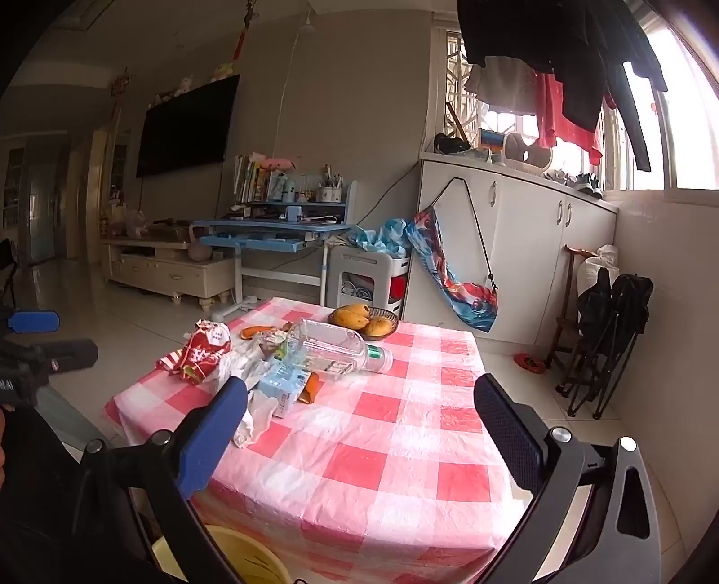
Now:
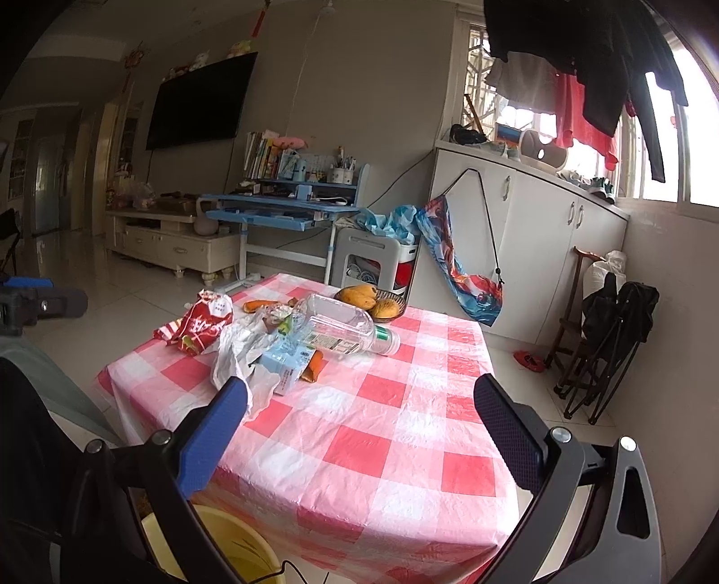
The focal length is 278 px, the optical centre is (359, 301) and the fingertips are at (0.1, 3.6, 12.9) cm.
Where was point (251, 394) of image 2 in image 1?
[251, 419]
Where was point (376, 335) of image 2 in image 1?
[368, 354]
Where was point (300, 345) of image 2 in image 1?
[296, 368]
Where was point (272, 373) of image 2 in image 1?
[270, 398]
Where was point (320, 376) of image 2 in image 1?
[317, 397]
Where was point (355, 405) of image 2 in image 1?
[351, 423]
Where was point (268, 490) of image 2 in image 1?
[273, 506]
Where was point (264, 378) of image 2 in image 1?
[262, 403]
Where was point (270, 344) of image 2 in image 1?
[266, 371]
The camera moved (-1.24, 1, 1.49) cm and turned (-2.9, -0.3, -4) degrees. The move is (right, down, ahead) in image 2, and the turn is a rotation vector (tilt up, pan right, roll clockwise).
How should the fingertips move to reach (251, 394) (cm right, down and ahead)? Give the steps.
Match in image 1: (251, 419)
Lens distortion: too large to triangulate
Depth ≈ 25.9 cm
Right of the camera ≈ -11.1 cm
Down from the camera ≈ 9.6 cm
From the fingertips = (right, down, depth) - fingertips = (-11.1, 9.6, 25.9) - (0.1, 3.6, 12.9) = (-11.2, 6.0, 13.0) cm
Between the fingers? no
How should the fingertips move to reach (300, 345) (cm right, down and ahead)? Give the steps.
Match in image 1: (296, 368)
Lens distortion: small
Corrected for the turn = (296, 368) rotated by (2.9, 0.3, 4) degrees = (294, 349)
Shift in x = 294 - 300 = -6 px, too small to triangulate
Depth ≈ 33.3 cm
Right of the camera = (x - centre x) * depth / focal length = (300 - 359) * 33.3 / 278 = -7.1 cm
Down from the camera = (y - centre y) * depth / focal length = (345 - 301) * 33.3 / 278 = 5.3 cm
From the fingertips = (right, down, depth) - fingertips = (-7.1, 5.3, 33.3) - (0.1, 3.6, 12.9) = (-7.2, 1.7, 20.4) cm
Between the fingers? no
